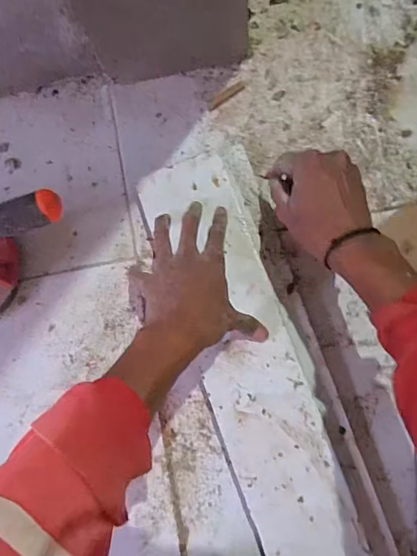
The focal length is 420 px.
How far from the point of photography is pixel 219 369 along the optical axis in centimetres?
46.2

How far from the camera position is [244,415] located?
1.487ft

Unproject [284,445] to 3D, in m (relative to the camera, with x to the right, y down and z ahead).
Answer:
(0.081, 0.180, 0.446)

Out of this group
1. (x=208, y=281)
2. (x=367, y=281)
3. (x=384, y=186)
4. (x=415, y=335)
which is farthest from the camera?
(x=384, y=186)

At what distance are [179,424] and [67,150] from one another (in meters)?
0.372

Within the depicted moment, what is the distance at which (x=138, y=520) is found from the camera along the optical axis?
464 millimetres

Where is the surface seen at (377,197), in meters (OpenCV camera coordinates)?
(0.203, -0.097, 0.505)

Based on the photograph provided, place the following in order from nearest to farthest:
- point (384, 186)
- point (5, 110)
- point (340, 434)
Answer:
point (340, 434) → point (384, 186) → point (5, 110)

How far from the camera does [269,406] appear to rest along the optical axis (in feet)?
1.487

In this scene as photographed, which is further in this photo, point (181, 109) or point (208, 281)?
point (181, 109)

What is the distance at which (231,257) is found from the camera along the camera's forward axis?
0.477 meters

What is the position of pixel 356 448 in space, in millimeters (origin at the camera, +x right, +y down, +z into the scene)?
(161, 185, 450)

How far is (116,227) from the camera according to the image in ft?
1.735

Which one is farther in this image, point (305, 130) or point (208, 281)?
point (305, 130)

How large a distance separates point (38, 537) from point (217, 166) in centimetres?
40.2

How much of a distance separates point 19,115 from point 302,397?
0.504 meters

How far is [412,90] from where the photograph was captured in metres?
0.523

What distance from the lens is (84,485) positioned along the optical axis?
0.259 meters

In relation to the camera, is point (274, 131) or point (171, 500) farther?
point (274, 131)

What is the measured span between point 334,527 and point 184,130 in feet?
1.603

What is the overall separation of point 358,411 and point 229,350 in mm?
160

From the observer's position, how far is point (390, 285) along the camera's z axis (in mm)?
321

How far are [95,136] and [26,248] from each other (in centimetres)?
16.9
